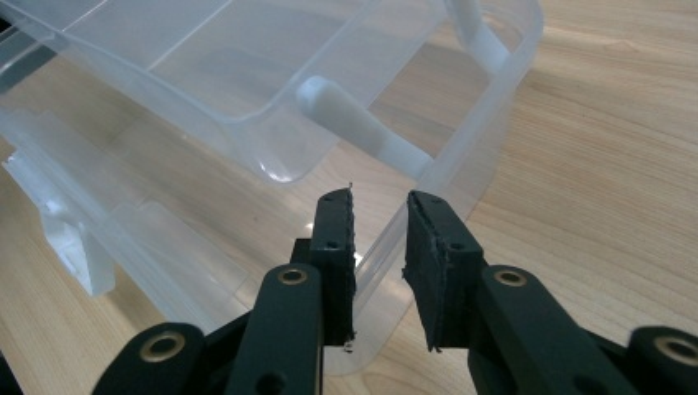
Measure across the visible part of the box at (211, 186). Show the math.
True size ≈ 23.6 cm
Edge pixels: (22, 186), (484, 186)
Apparent size = 484 - 22 = 462 px
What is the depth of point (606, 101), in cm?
23.5
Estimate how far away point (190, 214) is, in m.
0.262
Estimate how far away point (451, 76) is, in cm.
27.8
